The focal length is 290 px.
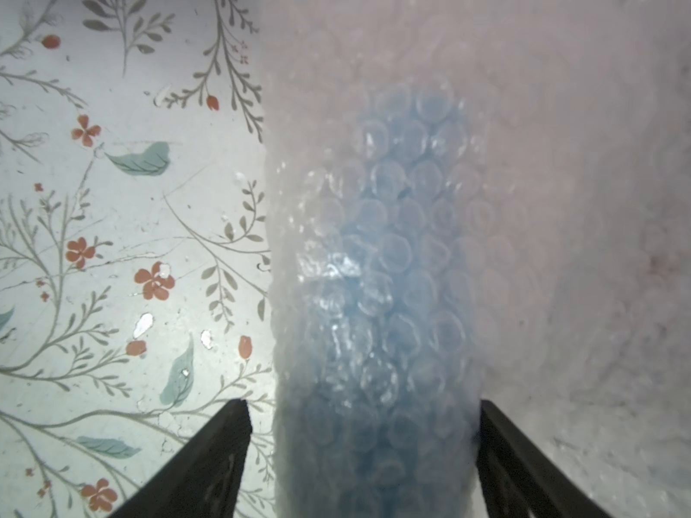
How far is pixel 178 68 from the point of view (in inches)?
5.07

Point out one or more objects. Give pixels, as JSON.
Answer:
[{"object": "wrapped vase", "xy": [378, 314]}]

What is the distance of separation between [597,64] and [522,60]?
0.031 metres

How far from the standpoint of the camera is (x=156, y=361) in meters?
0.135

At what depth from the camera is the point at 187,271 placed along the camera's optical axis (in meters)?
0.132

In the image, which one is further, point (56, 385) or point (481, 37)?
point (56, 385)

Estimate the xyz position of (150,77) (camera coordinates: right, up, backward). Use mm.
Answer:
(-85, 74, -130)

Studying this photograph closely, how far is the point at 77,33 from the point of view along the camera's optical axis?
0.131 meters

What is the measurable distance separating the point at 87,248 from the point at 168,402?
7.4 centimetres

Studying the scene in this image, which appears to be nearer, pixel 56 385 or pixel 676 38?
pixel 676 38

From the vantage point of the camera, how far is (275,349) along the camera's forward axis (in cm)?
13.0

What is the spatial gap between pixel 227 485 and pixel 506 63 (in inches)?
6.87

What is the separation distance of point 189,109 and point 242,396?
0.121 meters

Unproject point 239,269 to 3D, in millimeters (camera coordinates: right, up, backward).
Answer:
(-46, -4, -130)

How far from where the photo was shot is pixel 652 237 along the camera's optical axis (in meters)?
0.116

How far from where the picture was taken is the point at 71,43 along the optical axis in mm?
132

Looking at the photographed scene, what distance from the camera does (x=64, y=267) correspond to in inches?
5.38
